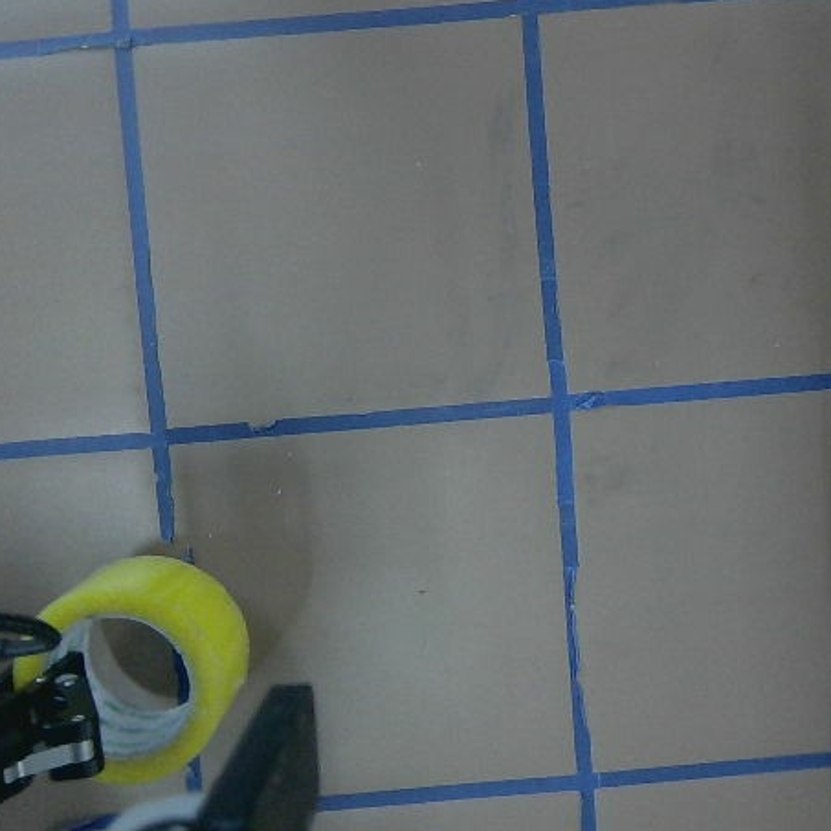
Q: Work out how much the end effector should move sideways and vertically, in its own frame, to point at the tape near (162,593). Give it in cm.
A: left by 20.1 cm, down by 8.2 cm
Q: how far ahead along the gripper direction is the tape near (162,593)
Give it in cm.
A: roughly 29.2 cm
